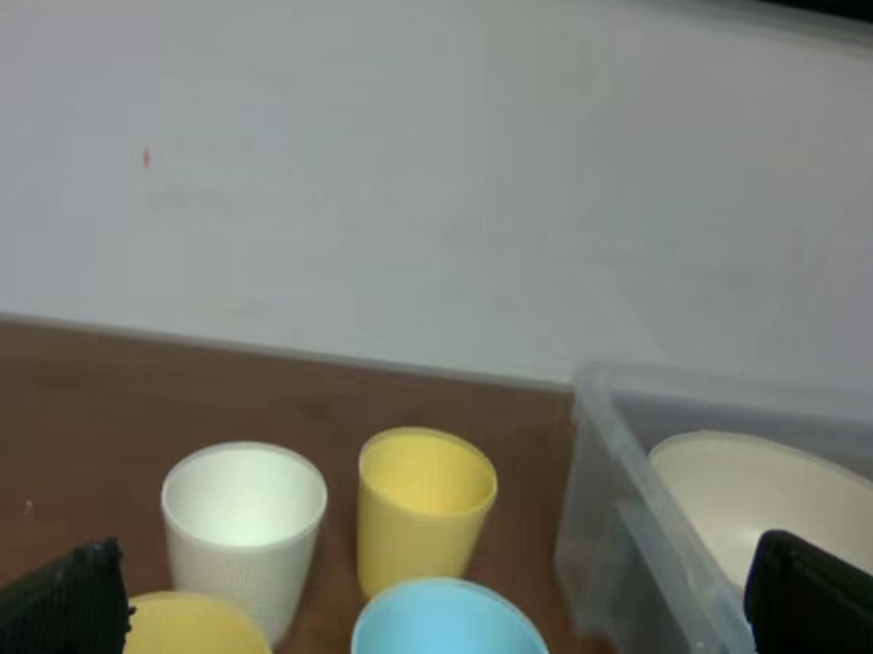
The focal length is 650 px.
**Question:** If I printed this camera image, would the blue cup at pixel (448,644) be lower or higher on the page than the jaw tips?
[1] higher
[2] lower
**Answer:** 2

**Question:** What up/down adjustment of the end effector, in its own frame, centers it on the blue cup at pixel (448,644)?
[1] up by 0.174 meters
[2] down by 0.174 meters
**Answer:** 2

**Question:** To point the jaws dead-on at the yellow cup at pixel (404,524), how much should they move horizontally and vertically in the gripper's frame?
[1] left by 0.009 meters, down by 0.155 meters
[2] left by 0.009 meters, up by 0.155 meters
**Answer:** 1

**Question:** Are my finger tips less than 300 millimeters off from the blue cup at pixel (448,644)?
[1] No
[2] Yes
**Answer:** 2

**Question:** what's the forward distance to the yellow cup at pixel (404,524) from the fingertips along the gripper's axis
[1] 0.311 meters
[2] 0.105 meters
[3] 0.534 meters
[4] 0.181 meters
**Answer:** 4

